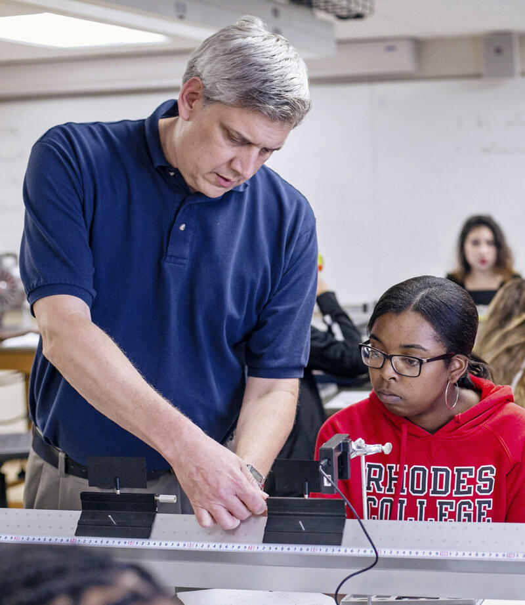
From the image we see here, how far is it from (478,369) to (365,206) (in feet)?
11.5

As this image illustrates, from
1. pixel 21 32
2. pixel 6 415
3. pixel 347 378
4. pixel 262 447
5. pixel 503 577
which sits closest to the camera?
pixel 503 577

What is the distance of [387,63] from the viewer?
198 inches

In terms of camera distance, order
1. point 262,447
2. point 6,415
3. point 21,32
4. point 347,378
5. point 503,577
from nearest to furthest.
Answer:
point 503,577, point 262,447, point 21,32, point 347,378, point 6,415

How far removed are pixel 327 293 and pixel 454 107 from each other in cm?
244

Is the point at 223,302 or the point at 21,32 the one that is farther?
the point at 21,32

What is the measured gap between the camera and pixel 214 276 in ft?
4.56

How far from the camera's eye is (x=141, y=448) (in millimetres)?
1393

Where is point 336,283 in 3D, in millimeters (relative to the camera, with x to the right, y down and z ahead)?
(500, -131, 5344)

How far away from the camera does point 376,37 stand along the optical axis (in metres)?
5.04

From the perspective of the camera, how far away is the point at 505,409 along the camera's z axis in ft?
5.45

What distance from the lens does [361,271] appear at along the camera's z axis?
5.28 meters

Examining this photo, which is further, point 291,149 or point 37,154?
point 291,149

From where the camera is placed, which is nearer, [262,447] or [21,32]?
[262,447]

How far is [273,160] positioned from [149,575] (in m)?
5.00

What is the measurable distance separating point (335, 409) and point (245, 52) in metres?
1.90

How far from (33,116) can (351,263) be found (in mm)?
2491

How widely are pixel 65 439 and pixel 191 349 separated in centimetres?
27

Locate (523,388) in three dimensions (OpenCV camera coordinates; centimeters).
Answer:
(80, 26, 242)

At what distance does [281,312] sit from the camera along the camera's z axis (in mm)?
1453

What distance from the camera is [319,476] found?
3.45 feet

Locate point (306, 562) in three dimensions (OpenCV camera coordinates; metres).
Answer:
(0.06, 0.33, 1.01)

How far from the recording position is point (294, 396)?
4.84 feet
